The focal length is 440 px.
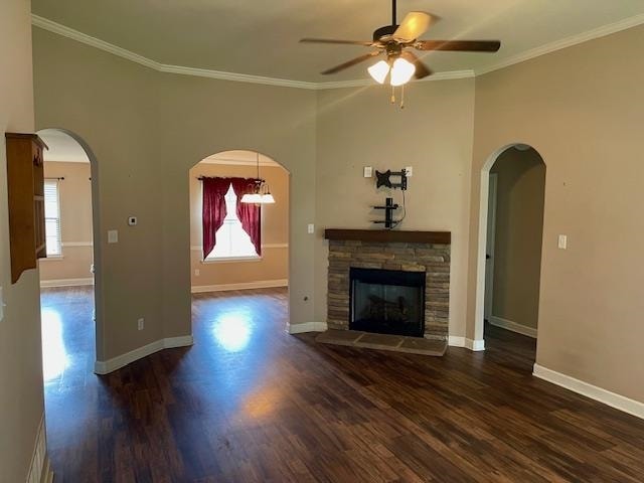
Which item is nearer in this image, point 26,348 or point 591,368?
point 26,348

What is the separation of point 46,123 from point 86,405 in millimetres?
2311

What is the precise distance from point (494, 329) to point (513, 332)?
23 centimetres

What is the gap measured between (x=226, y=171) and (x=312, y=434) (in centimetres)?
628

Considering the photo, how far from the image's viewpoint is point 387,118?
515 centimetres

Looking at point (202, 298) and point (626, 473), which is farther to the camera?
point (202, 298)

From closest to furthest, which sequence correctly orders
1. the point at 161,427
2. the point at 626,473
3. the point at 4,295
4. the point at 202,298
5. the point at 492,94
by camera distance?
the point at 4,295
the point at 626,473
the point at 161,427
the point at 492,94
the point at 202,298

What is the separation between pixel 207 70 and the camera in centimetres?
477

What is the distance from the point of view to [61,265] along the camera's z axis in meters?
9.18

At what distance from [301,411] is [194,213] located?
220 inches

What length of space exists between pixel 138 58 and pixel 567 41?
3980mm

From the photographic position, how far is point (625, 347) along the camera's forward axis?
348 cm

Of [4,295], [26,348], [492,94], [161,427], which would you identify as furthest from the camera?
[492,94]

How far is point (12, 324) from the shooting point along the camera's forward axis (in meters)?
1.83

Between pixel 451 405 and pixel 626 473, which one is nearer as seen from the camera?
pixel 626 473

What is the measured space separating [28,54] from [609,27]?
4.08m

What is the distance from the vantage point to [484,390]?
3.82 metres

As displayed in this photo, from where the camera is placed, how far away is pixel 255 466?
8.80 ft

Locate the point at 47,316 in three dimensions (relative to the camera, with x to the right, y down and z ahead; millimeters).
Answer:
(-4030, 1102, 6406)

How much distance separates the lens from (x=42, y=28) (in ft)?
11.5

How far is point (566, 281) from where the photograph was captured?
392cm

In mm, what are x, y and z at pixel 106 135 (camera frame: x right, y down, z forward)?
(-2014, -990, 4066)

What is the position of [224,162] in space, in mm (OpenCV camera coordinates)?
(-1867, -1519, 8383)
